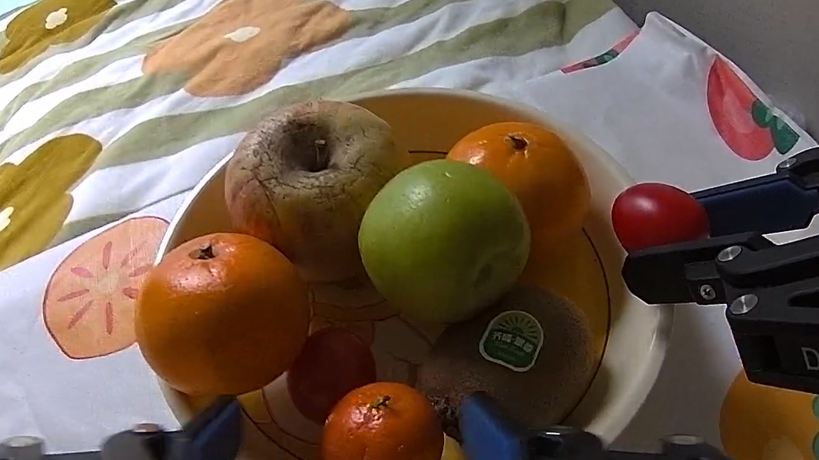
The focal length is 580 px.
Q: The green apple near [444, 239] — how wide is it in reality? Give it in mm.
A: 51 millimetres
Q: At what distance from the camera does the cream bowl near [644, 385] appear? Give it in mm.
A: 164 millimetres
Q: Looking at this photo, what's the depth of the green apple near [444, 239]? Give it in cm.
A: 16.5 centimetres
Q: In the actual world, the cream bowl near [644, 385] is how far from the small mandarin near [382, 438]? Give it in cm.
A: 8.5 centimetres
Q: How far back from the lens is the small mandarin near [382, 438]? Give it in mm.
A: 160 millimetres
